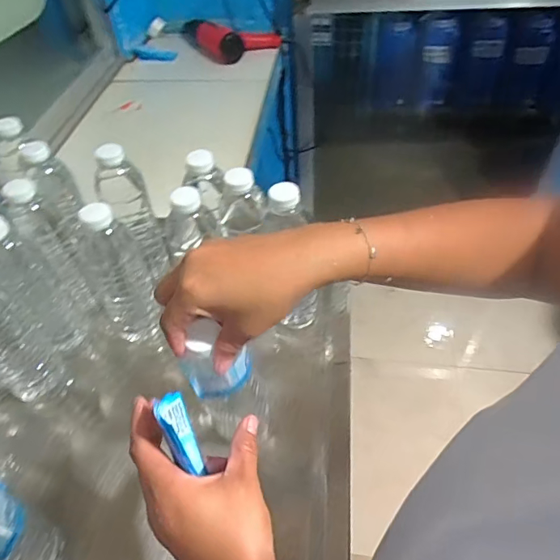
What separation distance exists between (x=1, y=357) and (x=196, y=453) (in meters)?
0.309

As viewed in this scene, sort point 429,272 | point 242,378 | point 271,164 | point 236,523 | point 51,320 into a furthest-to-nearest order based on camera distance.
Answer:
point 271,164 > point 51,320 > point 242,378 > point 429,272 > point 236,523

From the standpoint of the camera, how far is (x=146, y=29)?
1407 millimetres

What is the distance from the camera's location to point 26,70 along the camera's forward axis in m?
0.941

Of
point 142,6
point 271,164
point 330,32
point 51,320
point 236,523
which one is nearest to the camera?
point 236,523

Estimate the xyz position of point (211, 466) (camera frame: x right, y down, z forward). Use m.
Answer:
(-0.052, 0.143, 0.352)

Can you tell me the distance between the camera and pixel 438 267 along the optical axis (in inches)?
13.73

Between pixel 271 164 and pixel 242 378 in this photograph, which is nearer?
pixel 242 378

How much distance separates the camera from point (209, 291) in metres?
0.316

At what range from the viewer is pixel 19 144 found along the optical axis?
24.24 inches

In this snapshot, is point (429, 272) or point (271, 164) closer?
point (429, 272)

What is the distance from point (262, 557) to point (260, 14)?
1325 mm

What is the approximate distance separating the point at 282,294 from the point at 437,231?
0.417 ft

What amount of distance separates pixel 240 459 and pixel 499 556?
16.8 cm

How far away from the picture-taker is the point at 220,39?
1212mm

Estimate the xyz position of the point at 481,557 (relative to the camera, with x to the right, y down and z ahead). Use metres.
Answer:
(0.100, 0.138, 0.228)

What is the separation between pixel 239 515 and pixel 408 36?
84.70 inches

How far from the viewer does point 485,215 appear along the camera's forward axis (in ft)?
1.135

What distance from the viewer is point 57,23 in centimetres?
114.2

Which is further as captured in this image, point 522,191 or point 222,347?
point 522,191

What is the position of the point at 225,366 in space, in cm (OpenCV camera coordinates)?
(-4.3, 6.9, 36.3)

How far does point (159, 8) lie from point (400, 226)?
1347mm

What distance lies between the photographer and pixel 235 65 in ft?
3.925
